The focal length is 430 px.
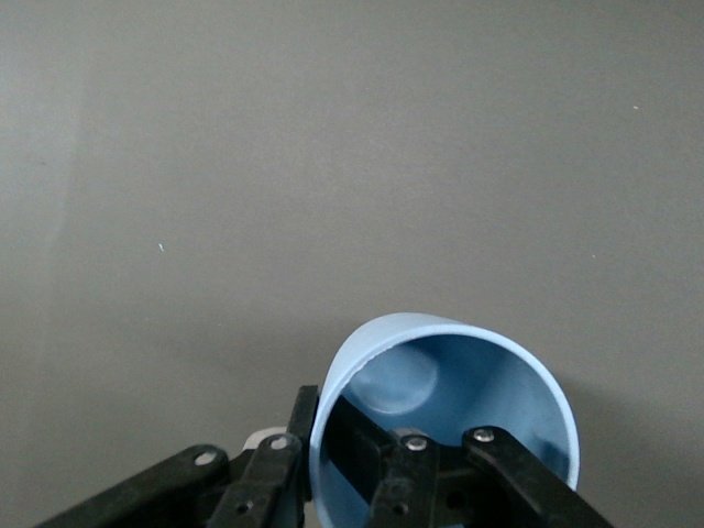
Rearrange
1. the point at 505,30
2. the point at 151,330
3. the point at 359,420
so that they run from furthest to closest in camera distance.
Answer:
the point at 151,330, the point at 505,30, the point at 359,420

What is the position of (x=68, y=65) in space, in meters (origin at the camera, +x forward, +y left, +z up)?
(0.428, 0.290, 0.206)

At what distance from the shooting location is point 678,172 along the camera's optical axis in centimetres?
23.6

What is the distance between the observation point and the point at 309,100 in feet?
1.062

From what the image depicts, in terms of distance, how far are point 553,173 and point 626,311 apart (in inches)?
3.60

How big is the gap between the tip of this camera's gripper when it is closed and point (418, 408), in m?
0.070

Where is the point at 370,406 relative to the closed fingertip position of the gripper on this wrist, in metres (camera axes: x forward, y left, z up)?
(0.058, -0.018, -0.010)

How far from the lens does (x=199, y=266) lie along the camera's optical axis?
358mm

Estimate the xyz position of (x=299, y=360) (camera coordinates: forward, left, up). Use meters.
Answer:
(0.319, 0.042, -0.069)

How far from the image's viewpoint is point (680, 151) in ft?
0.773

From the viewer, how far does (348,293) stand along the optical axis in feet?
1.007

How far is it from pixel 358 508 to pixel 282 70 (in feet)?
1.071

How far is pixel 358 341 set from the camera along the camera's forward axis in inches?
7.33

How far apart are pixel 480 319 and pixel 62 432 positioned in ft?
1.354

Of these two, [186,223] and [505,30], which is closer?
[505,30]

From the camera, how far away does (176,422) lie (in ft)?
1.183

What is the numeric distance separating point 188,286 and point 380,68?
232 mm

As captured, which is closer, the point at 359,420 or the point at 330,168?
the point at 359,420

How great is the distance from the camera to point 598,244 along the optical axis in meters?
0.249

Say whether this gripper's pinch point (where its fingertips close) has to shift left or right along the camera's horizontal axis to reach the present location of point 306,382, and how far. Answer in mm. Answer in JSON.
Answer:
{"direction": "left", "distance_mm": 26}

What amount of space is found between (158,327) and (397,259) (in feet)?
0.732

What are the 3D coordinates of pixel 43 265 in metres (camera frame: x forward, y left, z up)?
(0.432, 0.319, 0.003)

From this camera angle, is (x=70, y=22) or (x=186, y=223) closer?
(x=186, y=223)

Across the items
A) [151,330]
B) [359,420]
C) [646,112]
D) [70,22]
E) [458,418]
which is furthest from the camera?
[70,22]

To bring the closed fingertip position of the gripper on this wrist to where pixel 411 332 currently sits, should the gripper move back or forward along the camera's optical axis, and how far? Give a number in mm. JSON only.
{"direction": "back", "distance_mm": 29}

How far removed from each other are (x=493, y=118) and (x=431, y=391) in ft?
0.578

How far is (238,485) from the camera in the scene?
0.095 metres
